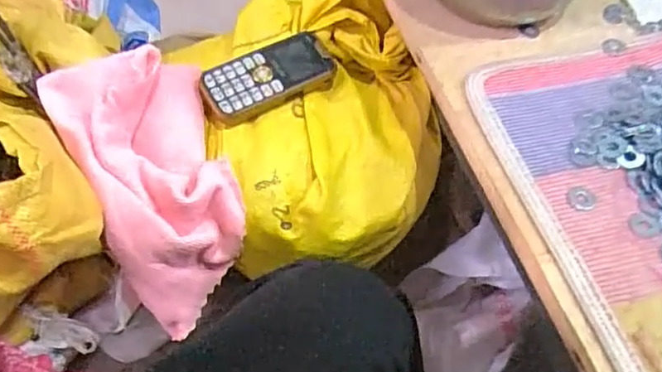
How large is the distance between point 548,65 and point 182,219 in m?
0.34

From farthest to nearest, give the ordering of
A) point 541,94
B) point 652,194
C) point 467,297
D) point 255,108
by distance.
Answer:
point 467,297 → point 255,108 → point 541,94 → point 652,194

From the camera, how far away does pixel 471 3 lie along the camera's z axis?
0.52 m

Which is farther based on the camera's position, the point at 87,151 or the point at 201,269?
the point at 201,269

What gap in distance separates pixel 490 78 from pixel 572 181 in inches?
4.60

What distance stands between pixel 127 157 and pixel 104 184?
3.2 cm

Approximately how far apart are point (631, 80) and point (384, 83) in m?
0.23

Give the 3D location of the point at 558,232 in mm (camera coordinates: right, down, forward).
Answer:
(152, 31, 380)

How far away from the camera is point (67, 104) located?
47.9cm

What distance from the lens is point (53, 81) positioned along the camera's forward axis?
48.9cm

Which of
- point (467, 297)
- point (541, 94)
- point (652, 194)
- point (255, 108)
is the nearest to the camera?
point (652, 194)

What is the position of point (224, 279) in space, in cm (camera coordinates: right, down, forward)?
(-10.3, 9.1, 54.2)

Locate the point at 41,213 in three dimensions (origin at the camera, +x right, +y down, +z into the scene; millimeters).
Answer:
(-173, 16, 333)

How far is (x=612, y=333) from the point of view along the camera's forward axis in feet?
1.09

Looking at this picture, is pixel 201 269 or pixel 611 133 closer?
pixel 611 133

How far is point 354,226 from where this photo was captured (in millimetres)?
504

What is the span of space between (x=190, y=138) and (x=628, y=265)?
0.36m

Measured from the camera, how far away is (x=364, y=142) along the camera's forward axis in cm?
53.9

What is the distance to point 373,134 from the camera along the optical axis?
54.3cm

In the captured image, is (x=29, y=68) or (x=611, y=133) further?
(x=29, y=68)

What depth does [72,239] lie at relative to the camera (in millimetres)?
365

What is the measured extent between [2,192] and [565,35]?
47.3cm

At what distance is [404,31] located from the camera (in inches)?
20.46
